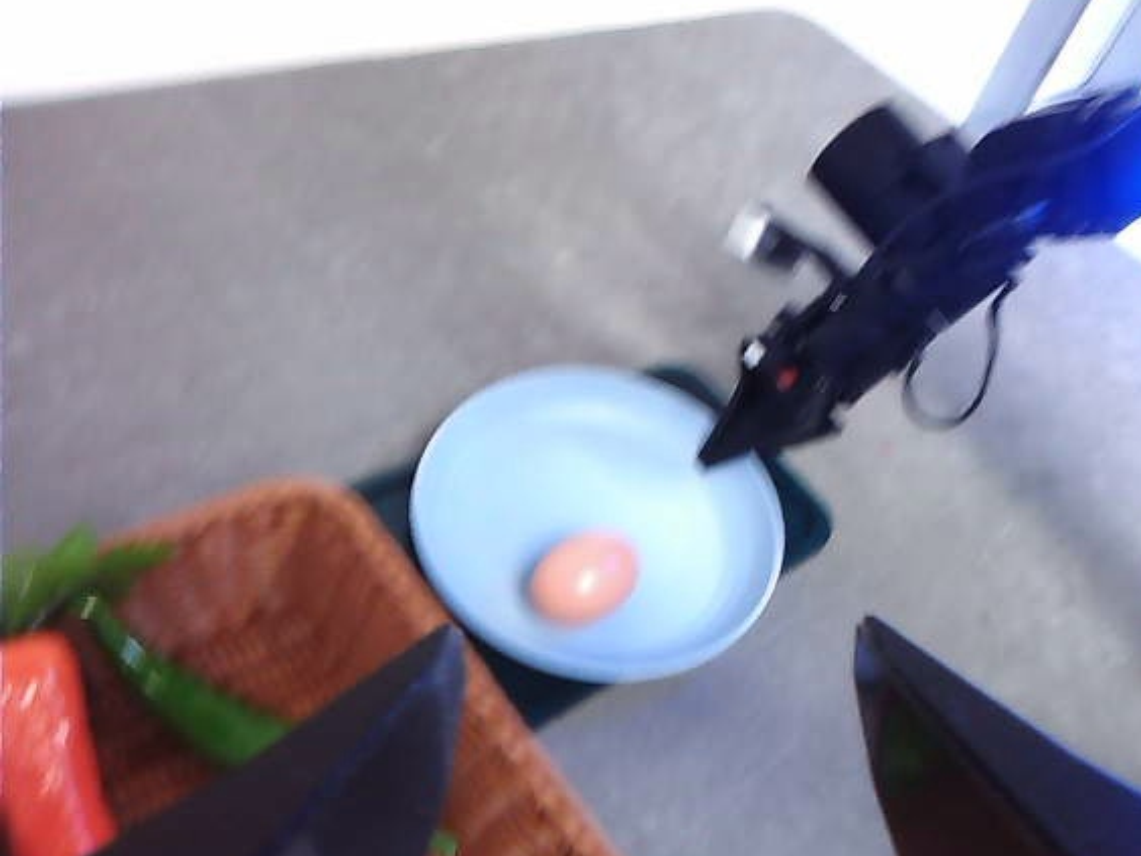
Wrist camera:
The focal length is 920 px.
The plate has a width of 20.7 cm.
The real width of the egg is roughly 5.7 cm.
In camera coordinates, the plate has a depth of 57.6 cm.
From the lens, the egg is about 46.8 cm away.
From the viewpoint of this photo, the basket is 43.6 cm away.
